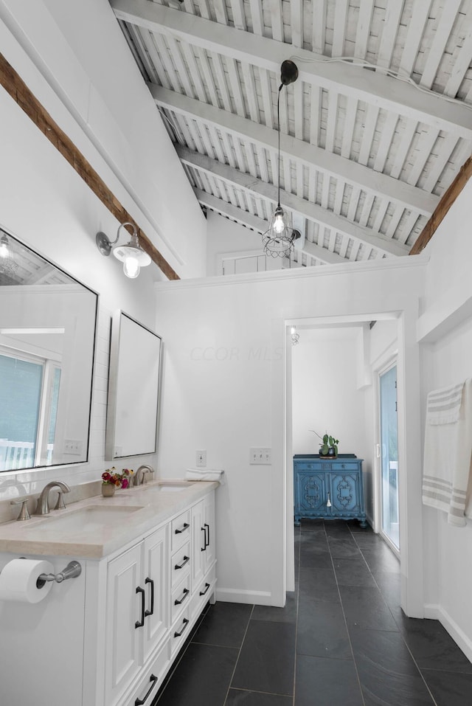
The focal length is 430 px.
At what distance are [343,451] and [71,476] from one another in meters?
4.55

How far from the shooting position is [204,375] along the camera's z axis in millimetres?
3361

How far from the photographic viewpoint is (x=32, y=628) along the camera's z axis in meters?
1.46

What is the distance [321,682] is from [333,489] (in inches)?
135

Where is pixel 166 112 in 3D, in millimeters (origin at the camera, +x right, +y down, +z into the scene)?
(-664, -2290, 4082)

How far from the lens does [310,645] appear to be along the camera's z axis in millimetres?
2412

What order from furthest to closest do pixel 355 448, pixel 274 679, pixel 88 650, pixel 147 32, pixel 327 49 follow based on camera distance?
1. pixel 355 448
2. pixel 147 32
3. pixel 327 49
4. pixel 274 679
5. pixel 88 650

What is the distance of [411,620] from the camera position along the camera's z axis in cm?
275

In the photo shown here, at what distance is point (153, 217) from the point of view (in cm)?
367

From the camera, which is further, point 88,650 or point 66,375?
point 66,375

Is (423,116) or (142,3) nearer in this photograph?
(423,116)

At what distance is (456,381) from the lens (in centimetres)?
255

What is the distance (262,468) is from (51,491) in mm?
1506

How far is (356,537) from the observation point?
482 centimetres

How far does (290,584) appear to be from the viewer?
3.14 meters

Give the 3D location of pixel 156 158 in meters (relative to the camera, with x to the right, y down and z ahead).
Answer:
(-0.71, -1.74, 3.84)

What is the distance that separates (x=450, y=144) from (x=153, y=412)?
8.72ft

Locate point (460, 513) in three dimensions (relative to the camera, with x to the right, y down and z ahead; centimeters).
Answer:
(114, 82, 218)

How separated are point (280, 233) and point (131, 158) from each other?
1.28 metres

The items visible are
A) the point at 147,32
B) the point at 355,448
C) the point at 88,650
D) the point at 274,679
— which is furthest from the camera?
the point at 355,448

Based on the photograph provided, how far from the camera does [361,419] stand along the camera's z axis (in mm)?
6121

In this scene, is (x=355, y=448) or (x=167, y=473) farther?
(x=355, y=448)

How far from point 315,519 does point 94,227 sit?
464cm
